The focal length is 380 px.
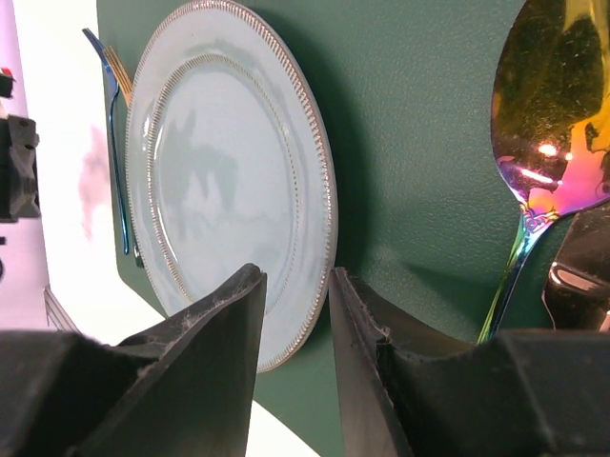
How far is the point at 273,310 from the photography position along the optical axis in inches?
8.29

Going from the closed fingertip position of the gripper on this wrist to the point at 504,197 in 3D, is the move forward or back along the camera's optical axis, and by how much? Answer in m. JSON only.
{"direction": "back", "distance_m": 0.021}

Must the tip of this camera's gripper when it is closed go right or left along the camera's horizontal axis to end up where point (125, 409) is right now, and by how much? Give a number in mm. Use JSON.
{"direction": "left", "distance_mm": 18}

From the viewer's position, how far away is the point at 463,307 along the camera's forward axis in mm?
144

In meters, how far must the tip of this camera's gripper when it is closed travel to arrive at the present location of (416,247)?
0.051

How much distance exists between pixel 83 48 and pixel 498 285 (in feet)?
1.486

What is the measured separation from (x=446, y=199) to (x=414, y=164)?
0.019 meters

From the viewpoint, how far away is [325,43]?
172 millimetres

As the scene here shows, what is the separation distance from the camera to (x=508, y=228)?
0.129 m

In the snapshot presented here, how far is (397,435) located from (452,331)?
0.100 meters

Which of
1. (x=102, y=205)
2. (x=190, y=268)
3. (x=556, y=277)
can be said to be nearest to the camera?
(x=556, y=277)

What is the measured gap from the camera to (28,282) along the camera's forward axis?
2.376 ft

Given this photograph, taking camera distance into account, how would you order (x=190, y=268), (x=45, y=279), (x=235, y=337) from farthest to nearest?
(x=45, y=279)
(x=190, y=268)
(x=235, y=337)

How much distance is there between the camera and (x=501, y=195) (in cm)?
12.9

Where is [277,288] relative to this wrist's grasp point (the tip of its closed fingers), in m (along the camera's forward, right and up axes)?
(0.059, -0.011, -0.016)

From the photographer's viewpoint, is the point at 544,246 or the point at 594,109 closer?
the point at 594,109

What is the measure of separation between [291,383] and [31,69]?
0.627m

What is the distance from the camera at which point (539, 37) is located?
10.0cm

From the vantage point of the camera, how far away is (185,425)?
0.061 m

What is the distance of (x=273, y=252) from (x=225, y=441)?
0.131 metres

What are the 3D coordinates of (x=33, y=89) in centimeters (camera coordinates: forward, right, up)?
(58.1, -42.2, 21.4)

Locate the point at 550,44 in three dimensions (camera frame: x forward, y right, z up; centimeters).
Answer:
(9.9, 6.6, 4.9)

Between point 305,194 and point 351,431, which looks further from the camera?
point 305,194

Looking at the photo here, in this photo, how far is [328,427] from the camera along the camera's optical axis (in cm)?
21.1

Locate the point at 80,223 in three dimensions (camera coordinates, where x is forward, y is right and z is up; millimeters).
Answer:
(501, -300, 3)

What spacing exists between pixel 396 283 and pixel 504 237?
0.050 m

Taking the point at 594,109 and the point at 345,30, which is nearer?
the point at 594,109
